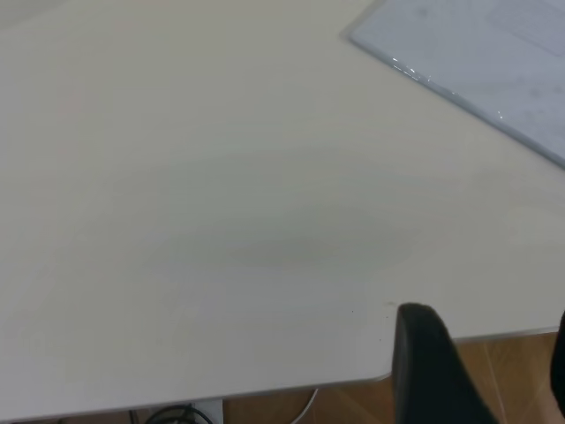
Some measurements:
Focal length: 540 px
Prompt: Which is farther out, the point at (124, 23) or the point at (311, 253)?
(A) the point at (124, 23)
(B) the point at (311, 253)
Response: A

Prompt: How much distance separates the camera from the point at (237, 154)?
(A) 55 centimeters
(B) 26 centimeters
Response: A

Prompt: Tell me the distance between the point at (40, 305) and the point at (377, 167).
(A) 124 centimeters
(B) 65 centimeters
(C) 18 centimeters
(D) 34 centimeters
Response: D

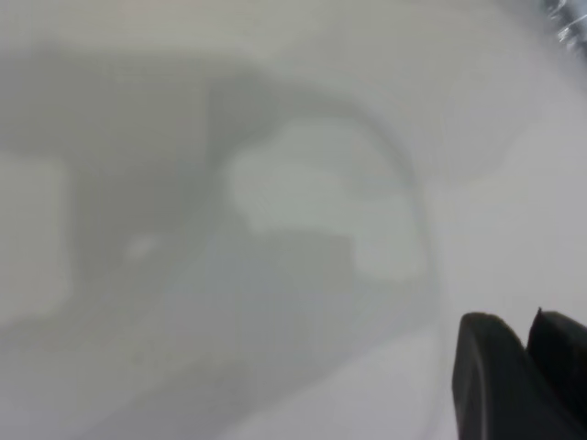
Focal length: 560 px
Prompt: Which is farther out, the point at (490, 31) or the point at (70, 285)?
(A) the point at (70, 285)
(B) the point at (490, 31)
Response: B

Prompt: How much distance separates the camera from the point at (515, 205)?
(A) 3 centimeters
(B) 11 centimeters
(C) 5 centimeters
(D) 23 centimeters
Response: D

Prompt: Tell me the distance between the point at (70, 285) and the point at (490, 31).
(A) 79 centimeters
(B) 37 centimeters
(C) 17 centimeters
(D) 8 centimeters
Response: C

